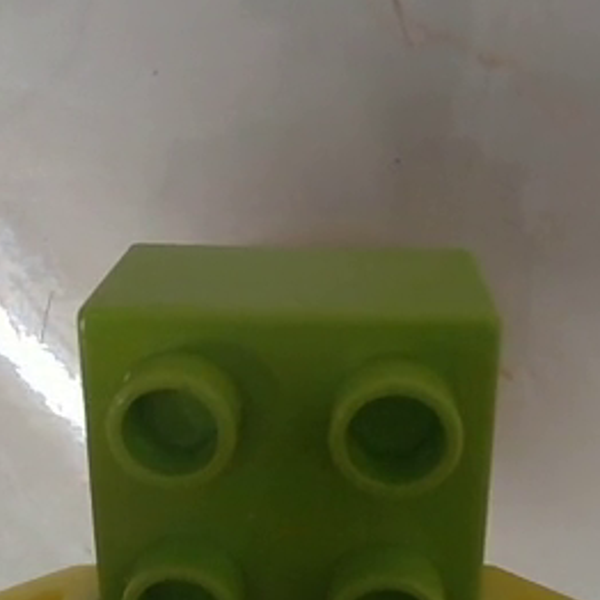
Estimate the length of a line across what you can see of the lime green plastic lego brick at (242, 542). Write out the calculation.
Physical size ~ 3.2 cm
Endpoints: (97, 542), (482, 542)
Size in the image = 482 - 97 = 385 px
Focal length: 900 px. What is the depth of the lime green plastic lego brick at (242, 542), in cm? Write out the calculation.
Depth = focal length * physical size / size in the image = 900 * 3.2 / 385 = 7.5 cm
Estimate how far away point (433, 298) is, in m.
0.07
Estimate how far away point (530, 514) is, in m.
0.13
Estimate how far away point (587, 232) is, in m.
0.12
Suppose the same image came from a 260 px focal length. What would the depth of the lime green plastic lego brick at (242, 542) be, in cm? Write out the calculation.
Depth = focal length * physical size / size in the image = 260 * 3.2 / 385 = 2.2 cm
